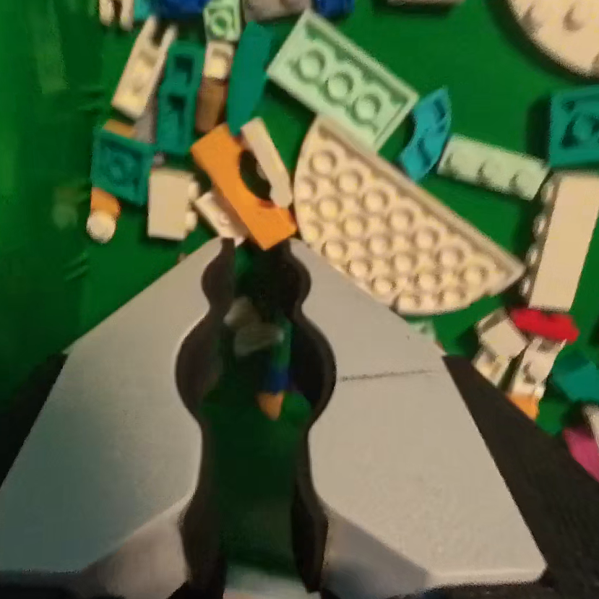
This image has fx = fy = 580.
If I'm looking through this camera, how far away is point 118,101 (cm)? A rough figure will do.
Around 14 centimetres.
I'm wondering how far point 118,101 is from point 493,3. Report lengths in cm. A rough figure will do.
Around 9 centimetres.
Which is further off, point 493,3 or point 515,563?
Point 493,3.
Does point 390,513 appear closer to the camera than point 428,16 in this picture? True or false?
True.
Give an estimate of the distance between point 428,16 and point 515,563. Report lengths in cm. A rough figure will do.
Around 11 centimetres.
